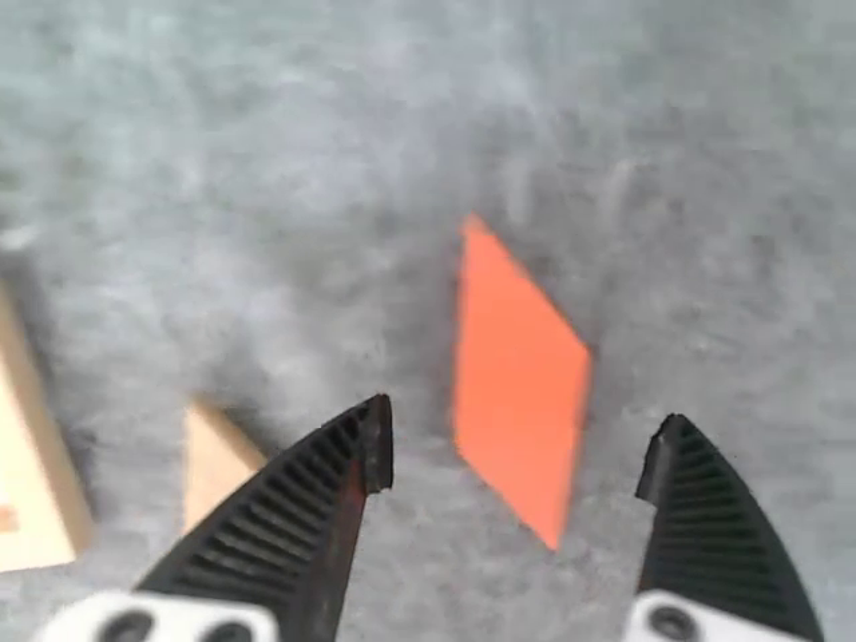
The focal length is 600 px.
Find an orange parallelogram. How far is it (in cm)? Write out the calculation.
Position in the image: (519, 383)
Endpoints: (452, 378), (589, 387)
Size in pixels = sqrt((589 - 452)^2 + (387 - 378)^2) = 137 px
Physical size: about 3.1 cm
Depth = focal length * physical size / size in pixels = 600 * 3.1 / 137 = 13.6 cm
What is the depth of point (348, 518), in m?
0.102
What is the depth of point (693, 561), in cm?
8.5
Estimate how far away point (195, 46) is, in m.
0.117
